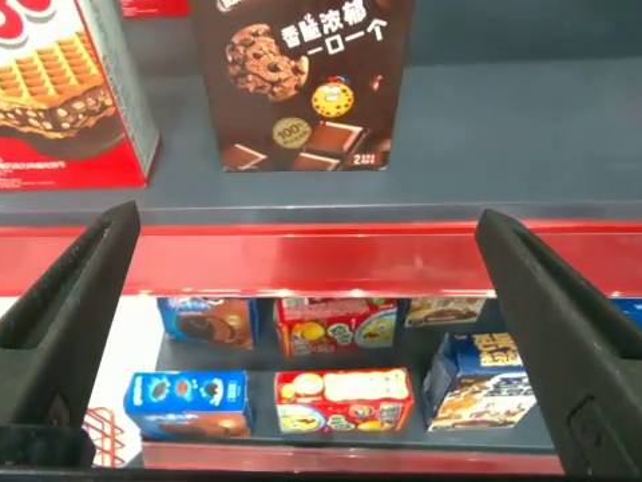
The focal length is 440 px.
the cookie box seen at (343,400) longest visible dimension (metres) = 0.148
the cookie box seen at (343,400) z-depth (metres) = 0.476
